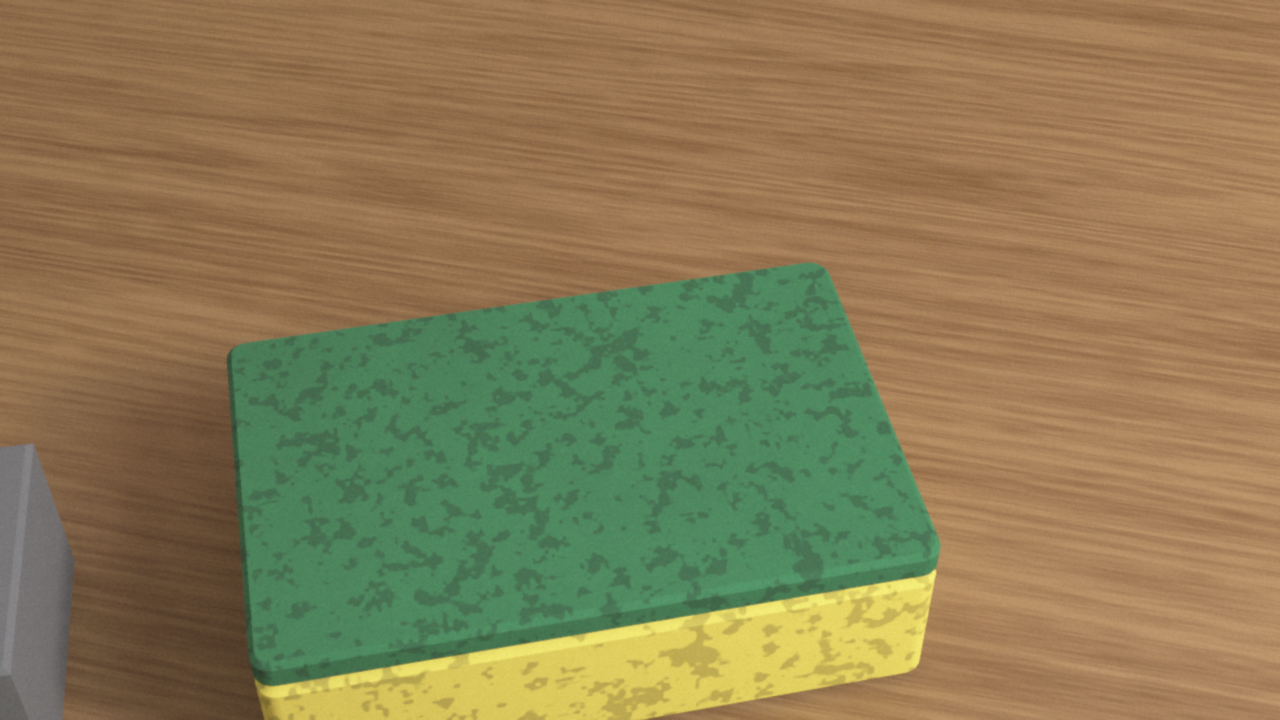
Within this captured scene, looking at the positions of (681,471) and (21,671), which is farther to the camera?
(681,471)

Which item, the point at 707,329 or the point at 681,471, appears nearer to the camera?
the point at 681,471

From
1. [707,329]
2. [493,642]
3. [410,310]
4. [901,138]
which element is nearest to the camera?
[493,642]

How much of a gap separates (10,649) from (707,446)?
11.5 centimetres

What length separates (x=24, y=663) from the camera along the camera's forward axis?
288 mm

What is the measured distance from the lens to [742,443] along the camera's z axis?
0.310 m

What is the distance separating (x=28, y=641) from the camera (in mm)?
292

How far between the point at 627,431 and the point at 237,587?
0.079 metres

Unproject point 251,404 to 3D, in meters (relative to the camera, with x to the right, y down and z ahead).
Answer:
(-0.067, 0.008, 0.317)

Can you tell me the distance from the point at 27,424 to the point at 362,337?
79 mm

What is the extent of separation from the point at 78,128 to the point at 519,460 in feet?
0.572

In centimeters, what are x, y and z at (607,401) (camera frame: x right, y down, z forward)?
(-0.6, 0.7, 31.7)

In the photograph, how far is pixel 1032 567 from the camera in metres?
0.335

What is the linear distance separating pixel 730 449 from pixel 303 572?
7.3 centimetres

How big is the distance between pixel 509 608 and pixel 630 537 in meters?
0.024

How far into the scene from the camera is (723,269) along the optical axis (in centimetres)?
39.1

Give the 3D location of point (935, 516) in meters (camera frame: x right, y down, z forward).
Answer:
(0.055, 0.029, 0.343)

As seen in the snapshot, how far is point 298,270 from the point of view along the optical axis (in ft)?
1.280

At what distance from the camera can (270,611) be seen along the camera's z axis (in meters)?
0.286

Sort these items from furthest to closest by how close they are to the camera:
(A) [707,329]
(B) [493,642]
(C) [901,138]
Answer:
(C) [901,138], (A) [707,329], (B) [493,642]

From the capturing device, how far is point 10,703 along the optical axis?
284 millimetres

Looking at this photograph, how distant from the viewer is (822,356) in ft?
1.066

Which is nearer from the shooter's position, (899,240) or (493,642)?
(493,642)
